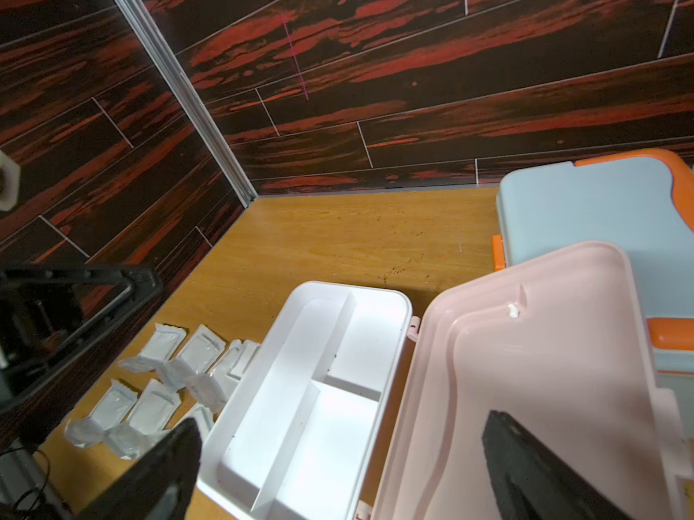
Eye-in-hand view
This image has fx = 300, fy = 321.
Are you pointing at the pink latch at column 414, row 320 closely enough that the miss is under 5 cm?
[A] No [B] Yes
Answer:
A
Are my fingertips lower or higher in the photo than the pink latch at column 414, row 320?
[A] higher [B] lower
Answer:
B
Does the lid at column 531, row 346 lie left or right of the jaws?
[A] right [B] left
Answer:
A
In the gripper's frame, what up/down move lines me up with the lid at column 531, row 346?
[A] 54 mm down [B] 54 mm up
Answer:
A
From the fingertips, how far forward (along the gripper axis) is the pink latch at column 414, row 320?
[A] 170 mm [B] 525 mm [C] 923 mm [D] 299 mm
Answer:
A
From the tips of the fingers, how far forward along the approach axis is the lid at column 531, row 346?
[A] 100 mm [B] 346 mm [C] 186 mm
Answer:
A
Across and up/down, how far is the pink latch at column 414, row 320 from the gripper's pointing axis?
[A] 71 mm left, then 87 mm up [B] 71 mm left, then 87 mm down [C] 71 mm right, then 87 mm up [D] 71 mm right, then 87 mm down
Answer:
D
